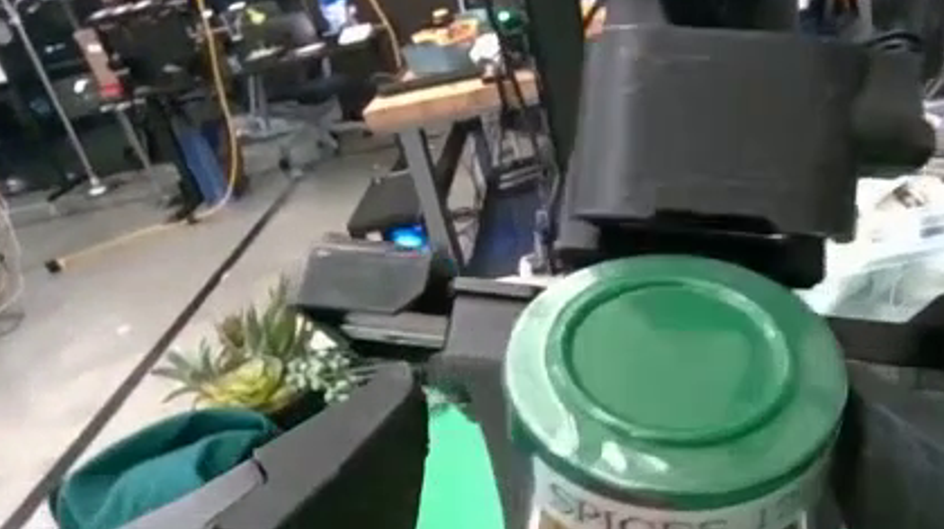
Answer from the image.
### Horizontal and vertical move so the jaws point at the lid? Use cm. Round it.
right: 1 cm, up: 1 cm

